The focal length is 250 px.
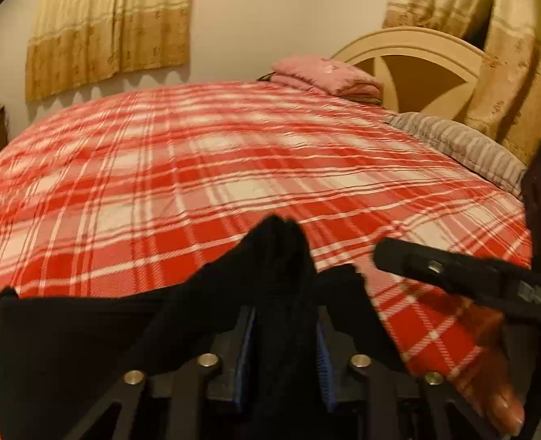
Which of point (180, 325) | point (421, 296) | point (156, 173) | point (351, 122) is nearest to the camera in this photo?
point (180, 325)

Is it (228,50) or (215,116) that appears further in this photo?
(228,50)

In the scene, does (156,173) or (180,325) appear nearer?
(180,325)

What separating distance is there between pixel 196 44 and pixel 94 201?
6.528 ft

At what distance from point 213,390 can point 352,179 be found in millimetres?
347

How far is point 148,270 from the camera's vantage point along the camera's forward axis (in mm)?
188

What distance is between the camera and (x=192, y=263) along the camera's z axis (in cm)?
19.9

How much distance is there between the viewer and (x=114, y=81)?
1.504m

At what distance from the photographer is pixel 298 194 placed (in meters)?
0.302

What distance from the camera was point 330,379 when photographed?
0.063m

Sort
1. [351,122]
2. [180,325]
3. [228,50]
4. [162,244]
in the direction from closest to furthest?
[180,325] → [162,244] → [351,122] → [228,50]

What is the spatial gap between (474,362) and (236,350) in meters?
0.190

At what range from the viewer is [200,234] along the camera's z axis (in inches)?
8.99

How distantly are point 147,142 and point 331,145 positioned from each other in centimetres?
35.2

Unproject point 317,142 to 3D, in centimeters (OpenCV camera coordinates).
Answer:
(9.1, -15.5, 47.5)

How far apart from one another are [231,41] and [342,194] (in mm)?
2051

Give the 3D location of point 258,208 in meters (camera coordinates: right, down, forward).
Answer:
(-0.013, -0.012, 0.270)

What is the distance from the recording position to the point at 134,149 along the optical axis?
386mm

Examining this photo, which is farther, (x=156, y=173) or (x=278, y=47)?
(x=278, y=47)

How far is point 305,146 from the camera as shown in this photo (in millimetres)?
447

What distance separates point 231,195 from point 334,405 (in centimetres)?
25.3

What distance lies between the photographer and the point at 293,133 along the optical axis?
501mm

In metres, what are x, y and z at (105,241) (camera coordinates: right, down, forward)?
(-0.164, 0.016, 0.208)
